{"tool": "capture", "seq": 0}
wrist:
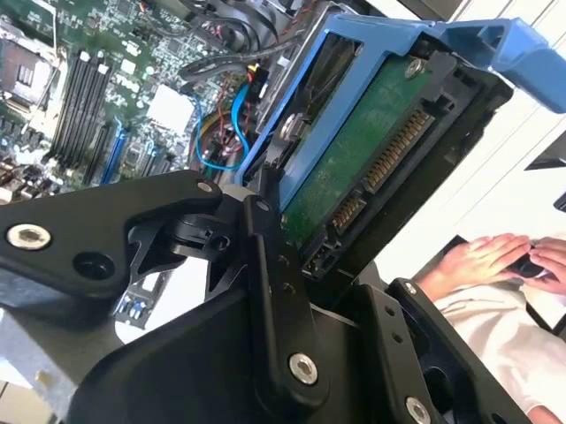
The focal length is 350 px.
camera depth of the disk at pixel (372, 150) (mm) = 102
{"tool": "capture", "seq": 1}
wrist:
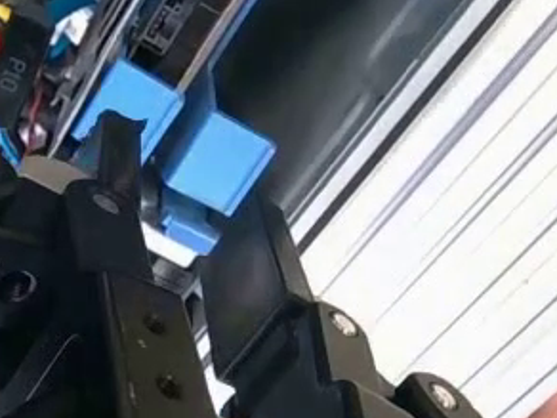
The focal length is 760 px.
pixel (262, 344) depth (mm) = 133
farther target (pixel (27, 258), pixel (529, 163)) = pixel (529, 163)
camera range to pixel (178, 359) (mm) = 86
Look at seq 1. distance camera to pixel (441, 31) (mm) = 199
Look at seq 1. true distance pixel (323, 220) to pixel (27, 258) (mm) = 121
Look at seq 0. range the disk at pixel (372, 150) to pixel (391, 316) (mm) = 47
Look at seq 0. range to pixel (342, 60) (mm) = 145
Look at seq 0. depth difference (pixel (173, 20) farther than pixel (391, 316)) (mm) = 271
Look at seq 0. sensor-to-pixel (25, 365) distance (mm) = 61
